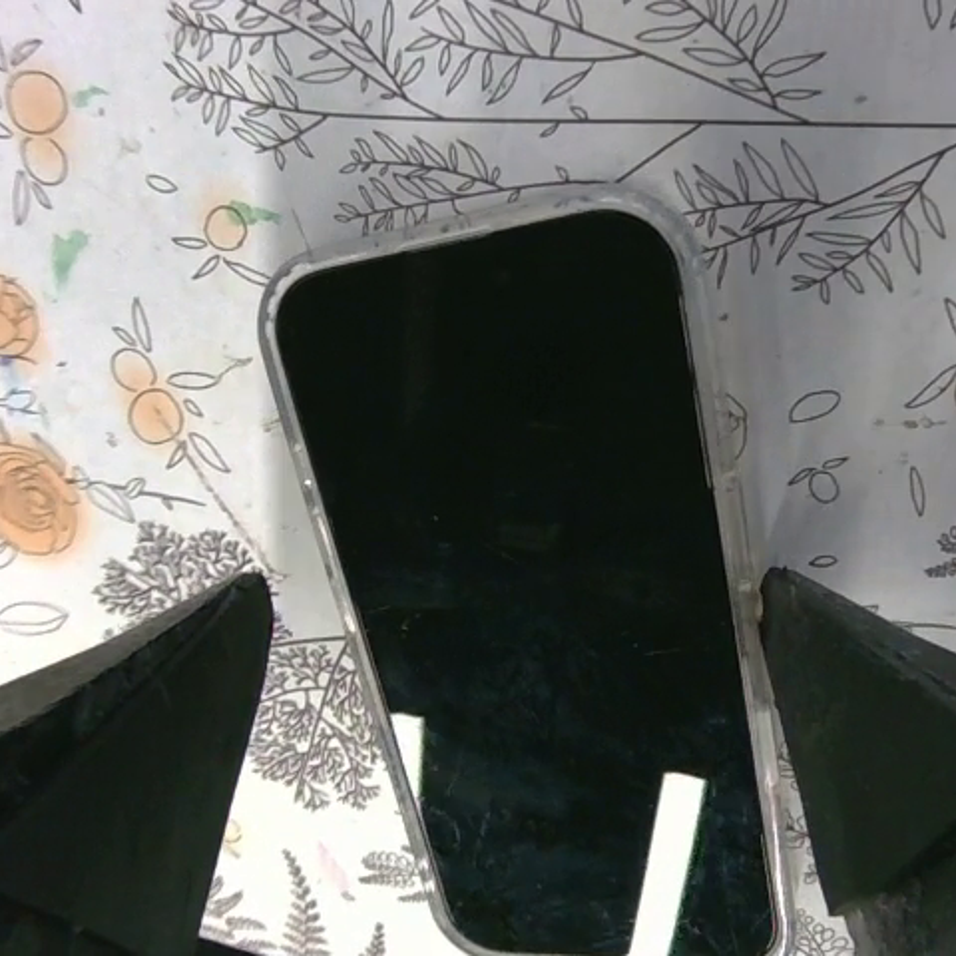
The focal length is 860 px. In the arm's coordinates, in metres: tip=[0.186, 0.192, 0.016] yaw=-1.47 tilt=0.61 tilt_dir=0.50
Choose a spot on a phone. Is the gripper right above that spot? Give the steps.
Phone: at (506, 439)
Spot straight below the gripper: (529, 569)
Offset right in the image ≈ -0.004 m
Offset up in the image ≈ 0.024 m
Image right, in the arm's axes = (cos(yaw), sin(yaw)) = (cos(-1.47), sin(-1.47)) = (0.101, -0.995)
Image up, in the arm's axes = (-sin(yaw), cos(yaw)) = (0.995, 0.101)
Move = offset right × image right + offset up × image up = -0.004 × (0.101, -0.995) + 0.024 × (0.995, 0.101) = (0.023, 0.006) m
Goal = tip + move = (0.186, 0.192) + (0.023, 0.006) = (0.209, 0.198) m
Distance to move = √(0.023² + 0.006²) = 0.024 m
Lined up (within 0.02 m)? 0.024 ≥ 0.02, so no
